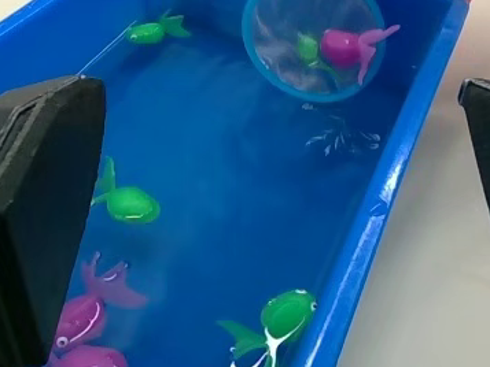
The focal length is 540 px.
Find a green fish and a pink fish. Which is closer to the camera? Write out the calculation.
Green fish: at (128, 204), depth ≈ 24.1 cm
Pink fish: at (345, 48), depth ≈ 28.8 cm
Compare the depths: 24.1 < 28.8
Closer to the camera: green fish
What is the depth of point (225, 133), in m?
0.29
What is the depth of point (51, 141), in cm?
6.9
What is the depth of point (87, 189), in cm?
8.5
